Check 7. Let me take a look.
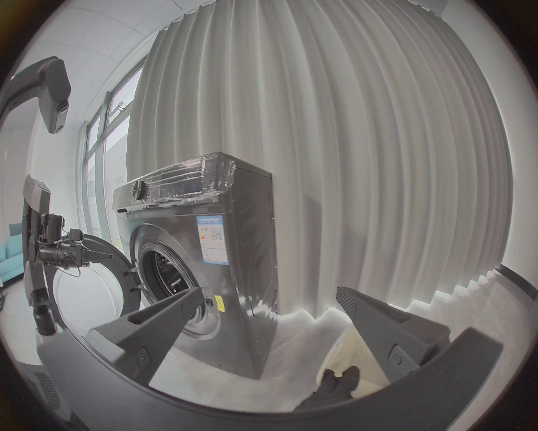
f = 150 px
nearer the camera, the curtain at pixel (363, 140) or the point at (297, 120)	the curtain at pixel (363, 140)
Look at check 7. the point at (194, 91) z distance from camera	704 millimeters
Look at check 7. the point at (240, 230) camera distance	342 millimeters
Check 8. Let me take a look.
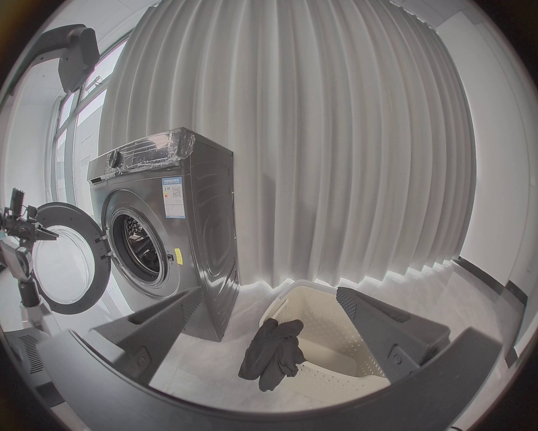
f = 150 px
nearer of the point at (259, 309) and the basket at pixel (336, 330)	the basket at pixel (336, 330)
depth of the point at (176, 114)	671 millimeters
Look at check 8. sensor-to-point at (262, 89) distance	631 millimeters
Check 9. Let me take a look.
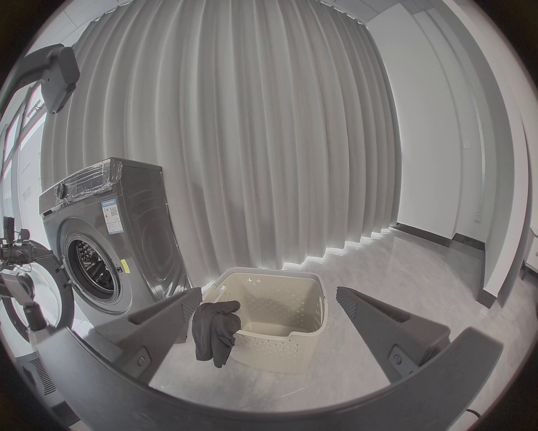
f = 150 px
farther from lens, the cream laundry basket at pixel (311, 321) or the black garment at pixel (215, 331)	the cream laundry basket
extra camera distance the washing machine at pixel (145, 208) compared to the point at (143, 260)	77 millimeters
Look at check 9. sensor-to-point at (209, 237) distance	834 millimeters
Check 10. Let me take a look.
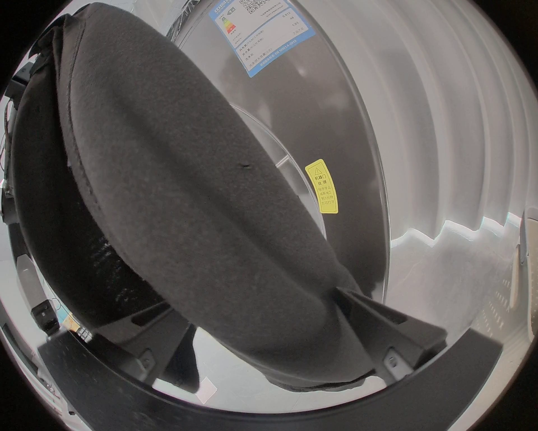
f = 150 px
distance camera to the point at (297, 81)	87 millimeters
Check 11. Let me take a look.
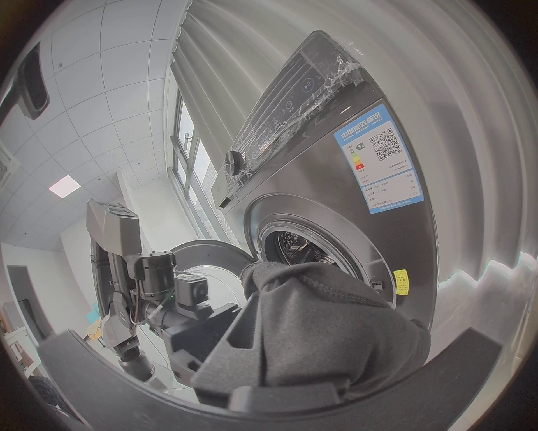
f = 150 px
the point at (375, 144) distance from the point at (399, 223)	96 millimeters
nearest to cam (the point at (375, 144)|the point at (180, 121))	the point at (375, 144)
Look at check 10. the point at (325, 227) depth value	155 millimeters
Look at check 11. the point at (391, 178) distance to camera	127 millimeters
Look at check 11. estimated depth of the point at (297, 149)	197 millimeters
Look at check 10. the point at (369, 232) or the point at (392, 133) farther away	the point at (392, 133)
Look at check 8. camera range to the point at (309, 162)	718 millimeters
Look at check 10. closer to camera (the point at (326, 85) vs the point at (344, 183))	the point at (326, 85)
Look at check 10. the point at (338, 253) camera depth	167 millimeters
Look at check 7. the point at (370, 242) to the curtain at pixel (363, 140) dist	460 millimeters
